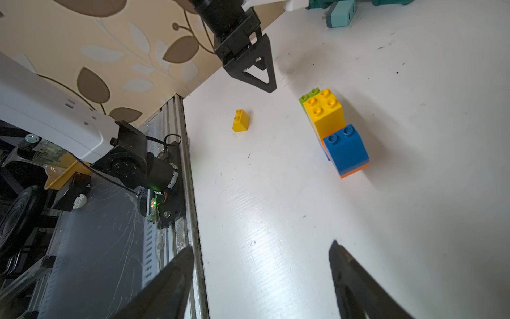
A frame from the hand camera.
(1) Sweeping a vertical line from the image's left edge toward its right, would it reach the yellow brick at (241,120) before the blue brick at (344,145)?
Solution: yes
(2) Suppose scene points in front of the lens get negative z values. Which object's z is the maximum of the two, the blue brick at (344,145) or the yellow brick at (241,120)?
Solution: the blue brick
(3) Tallying items from right to left across the image, does the yellow brick at (241,120) get tallied before the blue brick at (344,145)?
Solution: no
(4) Is `depth(the yellow brick at (241,120)) - depth(the blue brick at (344,145))` negative or positive?
Solution: positive
